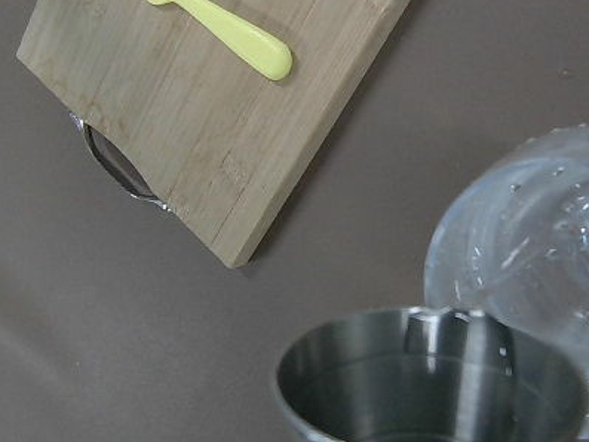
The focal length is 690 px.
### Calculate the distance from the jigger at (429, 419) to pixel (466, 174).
20.2cm

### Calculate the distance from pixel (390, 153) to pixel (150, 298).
21.3cm

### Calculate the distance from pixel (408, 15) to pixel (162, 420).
32.6cm

